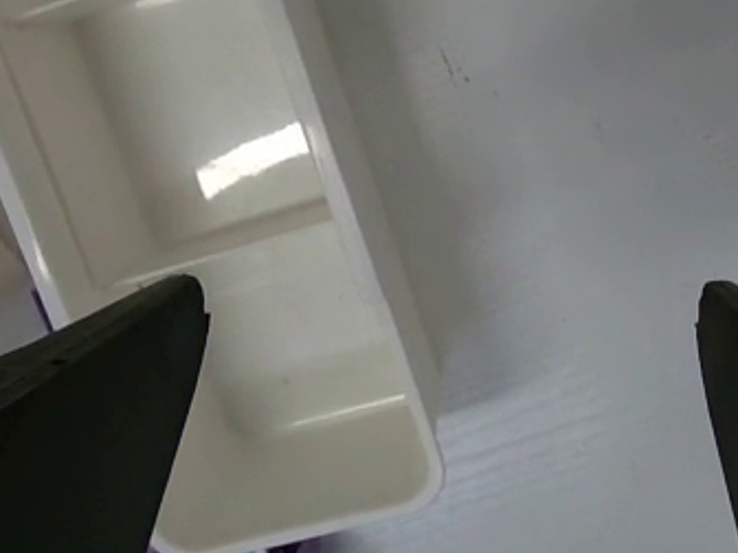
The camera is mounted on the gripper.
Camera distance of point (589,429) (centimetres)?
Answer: 31.5 centimeters
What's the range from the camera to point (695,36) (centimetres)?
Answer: 26.6 centimeters
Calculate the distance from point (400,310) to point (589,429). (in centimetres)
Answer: 9.3 centimeters
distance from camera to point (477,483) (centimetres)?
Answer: 33.0 centimeters
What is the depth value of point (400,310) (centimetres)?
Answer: 27.5 centimeters
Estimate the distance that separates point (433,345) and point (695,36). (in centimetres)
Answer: 14.1 centimeters
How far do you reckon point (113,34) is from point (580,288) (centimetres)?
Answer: 18.3 centimeters
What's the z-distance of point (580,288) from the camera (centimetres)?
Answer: 30.0 centimeters
